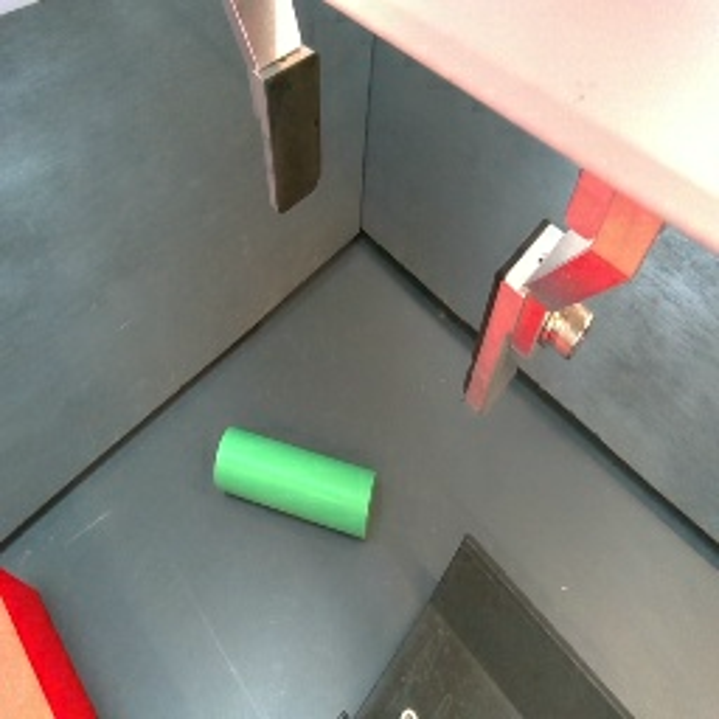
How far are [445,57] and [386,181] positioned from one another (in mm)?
330

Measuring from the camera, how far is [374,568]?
0.910ft

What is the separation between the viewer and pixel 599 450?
315 millimetres

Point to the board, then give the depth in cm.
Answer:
(32,661), 21.0 cm

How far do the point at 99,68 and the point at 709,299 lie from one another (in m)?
0.416

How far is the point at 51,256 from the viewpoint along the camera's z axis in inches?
11.19

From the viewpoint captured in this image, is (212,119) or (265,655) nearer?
(265,655)

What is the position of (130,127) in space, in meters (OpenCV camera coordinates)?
(-0.154, -0.123, 0.304)

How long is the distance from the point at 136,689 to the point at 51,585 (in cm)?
7.8

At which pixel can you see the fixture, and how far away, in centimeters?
[492,661], 24.2 centimeters

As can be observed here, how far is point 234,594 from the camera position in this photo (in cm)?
27.0

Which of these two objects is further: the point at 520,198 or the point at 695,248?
the point at 520,198

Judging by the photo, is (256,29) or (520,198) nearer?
(256,29)

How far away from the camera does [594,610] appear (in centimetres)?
26.5

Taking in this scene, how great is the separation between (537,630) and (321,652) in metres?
0.120

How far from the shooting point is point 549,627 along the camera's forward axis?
228 mm

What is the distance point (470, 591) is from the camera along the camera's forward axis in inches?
9.76

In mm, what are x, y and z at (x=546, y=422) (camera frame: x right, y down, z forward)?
(145, 34, 326)

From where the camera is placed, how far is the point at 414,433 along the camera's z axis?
32.1cm
